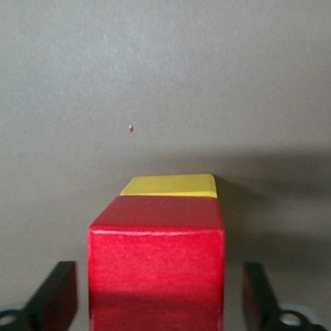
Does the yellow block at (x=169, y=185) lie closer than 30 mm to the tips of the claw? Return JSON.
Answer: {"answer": false}
